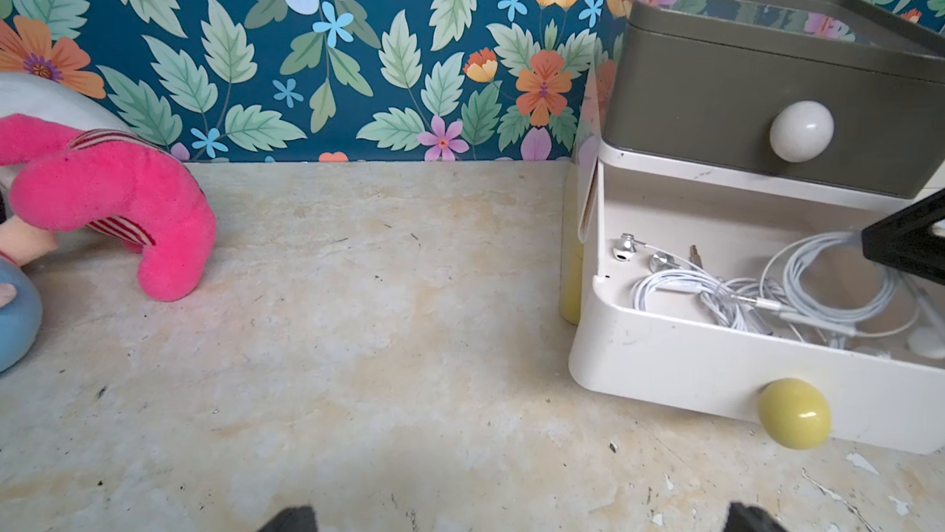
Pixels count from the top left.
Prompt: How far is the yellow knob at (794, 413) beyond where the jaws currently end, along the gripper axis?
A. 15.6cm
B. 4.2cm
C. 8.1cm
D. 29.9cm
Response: C

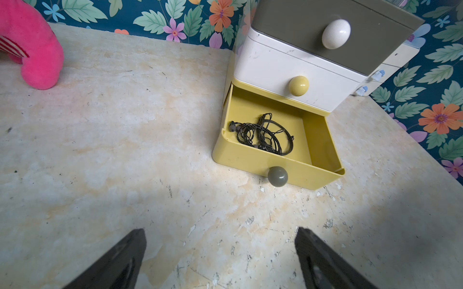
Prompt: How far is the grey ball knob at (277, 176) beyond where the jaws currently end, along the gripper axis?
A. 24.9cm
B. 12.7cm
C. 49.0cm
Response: B

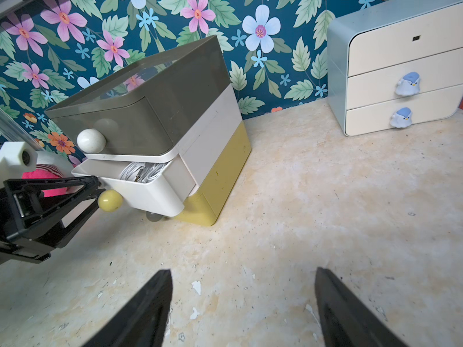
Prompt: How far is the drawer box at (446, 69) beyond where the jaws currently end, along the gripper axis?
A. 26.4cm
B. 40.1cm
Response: A

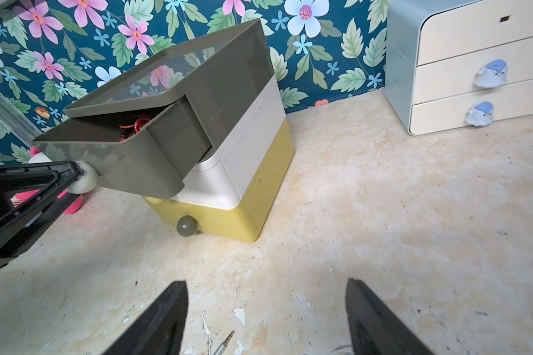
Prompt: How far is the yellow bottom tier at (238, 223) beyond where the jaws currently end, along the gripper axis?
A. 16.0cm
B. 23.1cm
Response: A

